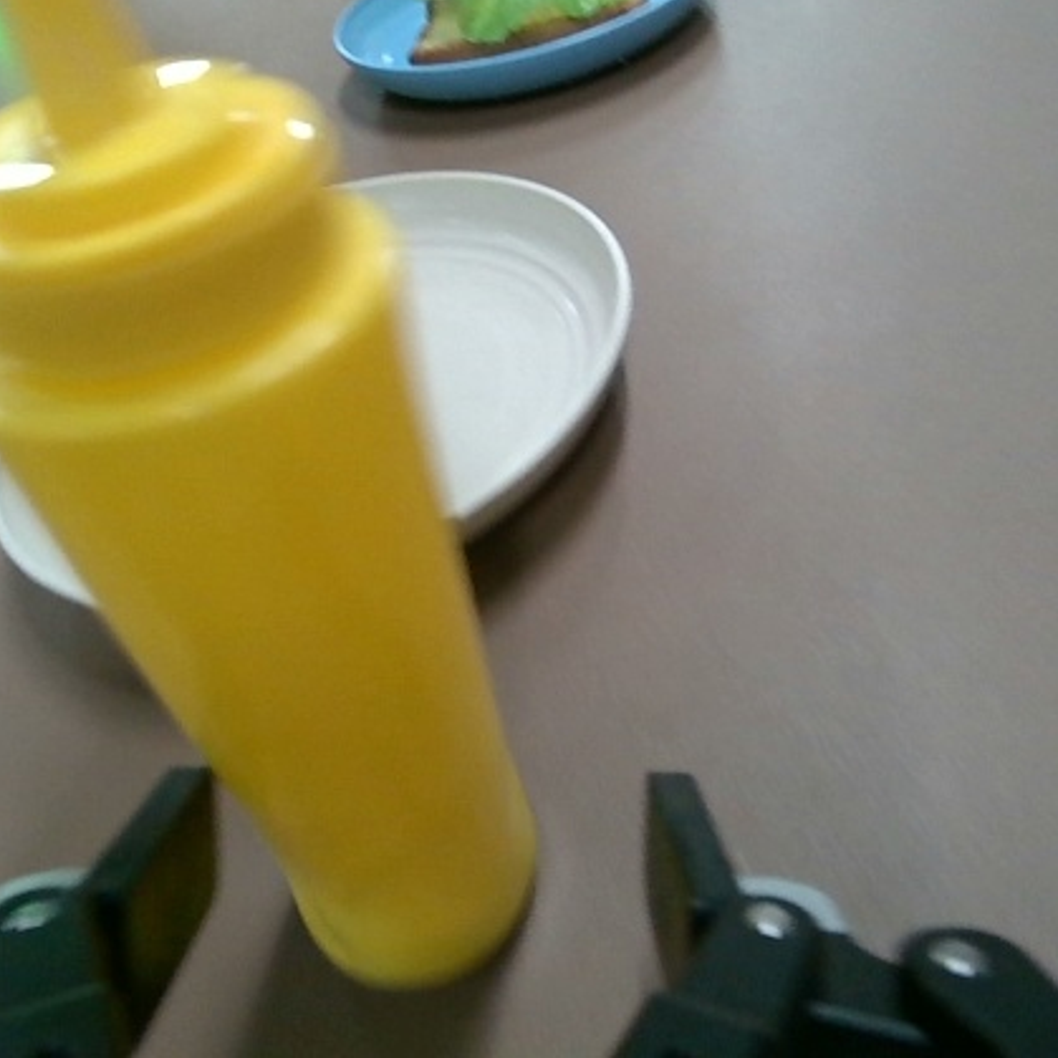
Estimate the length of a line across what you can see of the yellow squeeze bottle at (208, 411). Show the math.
Actual span: about 4.4 cm
Edge pixels: (56, 534), (397, 261)
Apparent span = sqrt((397 - 56)^2 + (534 - 261)^2) = 437 px
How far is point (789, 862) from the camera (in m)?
0.175
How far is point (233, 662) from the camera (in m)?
0.108
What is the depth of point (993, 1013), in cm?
9.4
